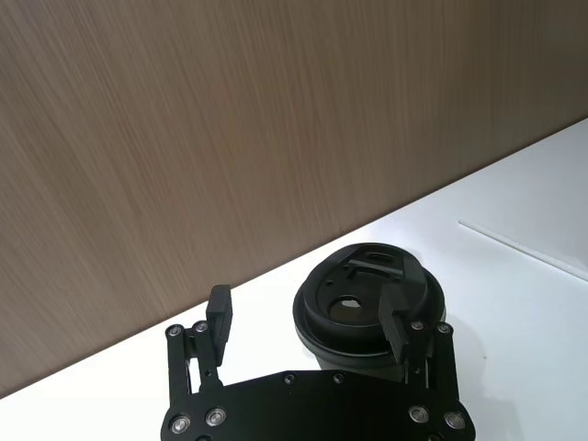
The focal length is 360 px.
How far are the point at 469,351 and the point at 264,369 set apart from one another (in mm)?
168

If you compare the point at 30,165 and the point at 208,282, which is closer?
the point at 30,165

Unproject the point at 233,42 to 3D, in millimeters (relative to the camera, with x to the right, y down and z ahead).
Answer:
(-54, -164, 329)

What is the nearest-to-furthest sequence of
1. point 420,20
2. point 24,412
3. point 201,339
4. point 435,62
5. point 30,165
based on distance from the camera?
1. point 201,339
2. point 30,165
3. point 24,412
4. point 420,20
5. point 435,62

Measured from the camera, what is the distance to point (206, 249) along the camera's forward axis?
0.391 m

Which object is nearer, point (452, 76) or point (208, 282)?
point (208, 282)

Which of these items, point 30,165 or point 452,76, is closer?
point 30,165

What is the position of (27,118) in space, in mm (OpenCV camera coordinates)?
(-211, -82, 284)

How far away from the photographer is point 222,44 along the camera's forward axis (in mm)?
326

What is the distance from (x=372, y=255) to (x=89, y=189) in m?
0.255

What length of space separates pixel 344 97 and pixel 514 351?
28.9 cm

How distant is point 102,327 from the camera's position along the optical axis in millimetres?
371

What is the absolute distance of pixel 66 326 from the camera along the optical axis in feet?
1.164

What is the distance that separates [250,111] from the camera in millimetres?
358

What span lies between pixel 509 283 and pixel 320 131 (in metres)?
0.240

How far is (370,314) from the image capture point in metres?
0.190

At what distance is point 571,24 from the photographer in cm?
50.8

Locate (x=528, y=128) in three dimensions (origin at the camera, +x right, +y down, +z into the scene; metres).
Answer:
(0.363, -0.145, 0.551)

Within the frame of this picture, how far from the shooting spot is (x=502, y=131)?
1.735ft

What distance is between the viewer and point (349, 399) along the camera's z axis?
114 millimetres

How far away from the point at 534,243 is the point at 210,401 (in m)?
0.376

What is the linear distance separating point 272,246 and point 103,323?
19.6 cm

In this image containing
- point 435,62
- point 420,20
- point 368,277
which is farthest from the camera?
point 435,62
